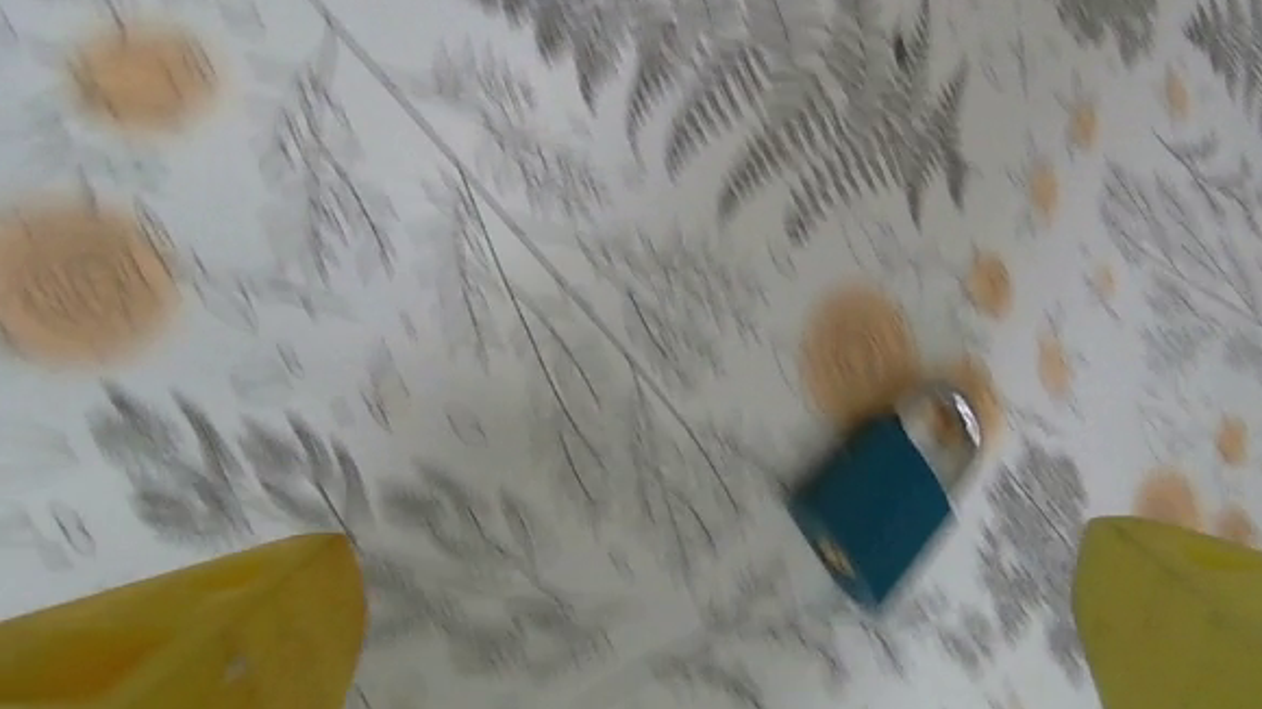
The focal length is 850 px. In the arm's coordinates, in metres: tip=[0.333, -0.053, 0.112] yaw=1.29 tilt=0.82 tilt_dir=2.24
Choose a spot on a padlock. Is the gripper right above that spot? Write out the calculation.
Padlock: at (871, 512)
Going straight down, the gripper lands at: (469, 502)
Gap right in the image: about 0.095 m
Gap up in the image: about -0.007 m
Image right, in the arm's axes = (cos(yaw), sin(yaw)) = (cos(1.29), sin(1.29)) = (0.277, 0.961)
Image up, in the arm's axes = (-sin(yaw), cos(yaw)) = (-0.961, 0.277)
Move = gap right * image right + gap up * image up = 0.095 * (0.277, 0.961) + (-0.007) * (-0.961, 0.277) = (0.033, 0.089) m
Goal = tip + move = (0.333, -0.053) + (0.033, 0.089) = (0.366, 0.036) m
Length of the move = sqrt(0.033^2 + 0.089^2) = 0.095 m
Lined up (within 0.02 m)? 0.095 >= 0.02, so no
